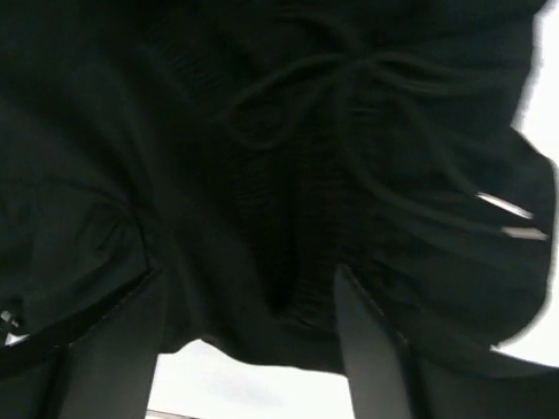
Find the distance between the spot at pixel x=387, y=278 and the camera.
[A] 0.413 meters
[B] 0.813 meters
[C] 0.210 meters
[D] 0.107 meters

C

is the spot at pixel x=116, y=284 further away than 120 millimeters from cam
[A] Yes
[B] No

A

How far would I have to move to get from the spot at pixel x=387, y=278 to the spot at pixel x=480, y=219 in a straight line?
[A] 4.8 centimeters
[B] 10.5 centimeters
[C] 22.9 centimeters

A

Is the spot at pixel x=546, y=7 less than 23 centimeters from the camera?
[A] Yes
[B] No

A

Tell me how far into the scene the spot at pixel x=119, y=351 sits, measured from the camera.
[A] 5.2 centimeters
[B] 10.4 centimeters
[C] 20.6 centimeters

B

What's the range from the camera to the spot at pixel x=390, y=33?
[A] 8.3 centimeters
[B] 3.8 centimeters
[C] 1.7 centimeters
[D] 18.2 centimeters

D

